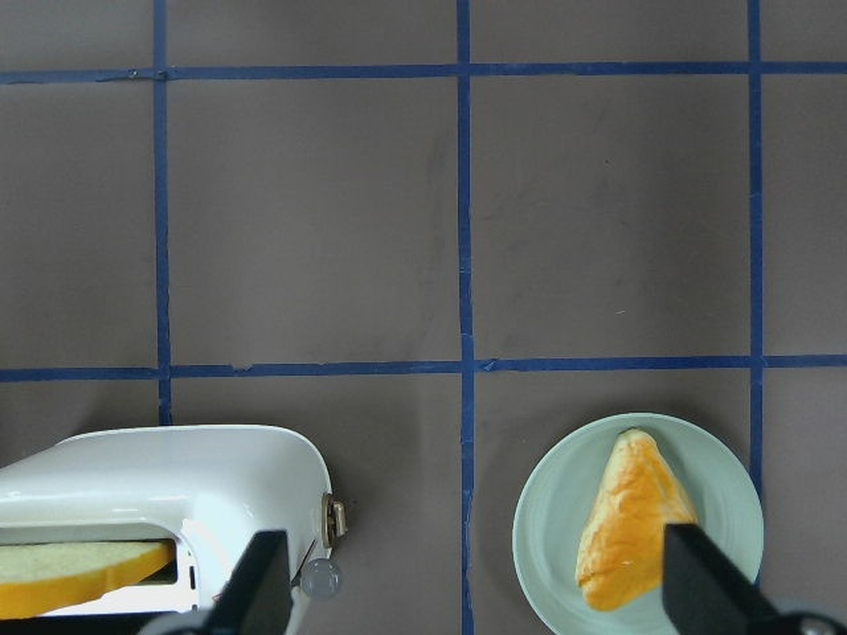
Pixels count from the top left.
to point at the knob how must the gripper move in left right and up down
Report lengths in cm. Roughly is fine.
left 8, down 11
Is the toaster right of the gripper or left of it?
left
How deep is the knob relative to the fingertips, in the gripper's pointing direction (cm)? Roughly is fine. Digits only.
19
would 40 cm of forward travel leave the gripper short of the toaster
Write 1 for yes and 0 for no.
0
